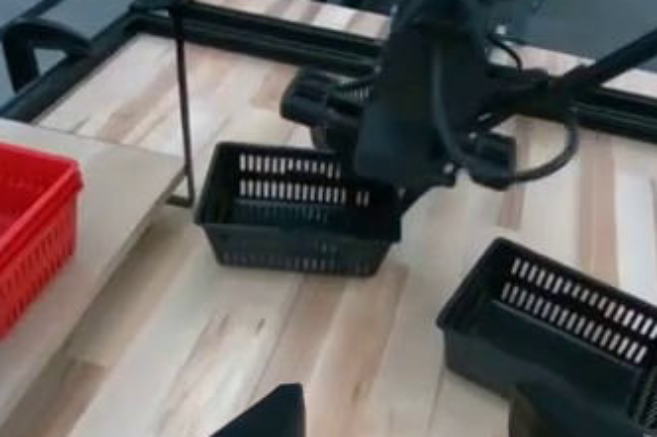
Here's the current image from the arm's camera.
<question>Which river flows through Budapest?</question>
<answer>The Danube</answer>
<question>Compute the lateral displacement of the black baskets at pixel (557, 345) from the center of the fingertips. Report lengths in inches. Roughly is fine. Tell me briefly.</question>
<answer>6 inches to the right or so.</answer>
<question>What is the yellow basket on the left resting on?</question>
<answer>The basket on the left is red, and it's on a pale raised board.</answer>
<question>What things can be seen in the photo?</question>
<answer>Baskets, a robot arm, cables, gripper fingers and a wooden tabletop</answer>
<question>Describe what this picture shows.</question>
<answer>A black robot arm reaches over one of two black plastic baskets on a light wooden tabletop, with a red basket at the left edge.</answer>
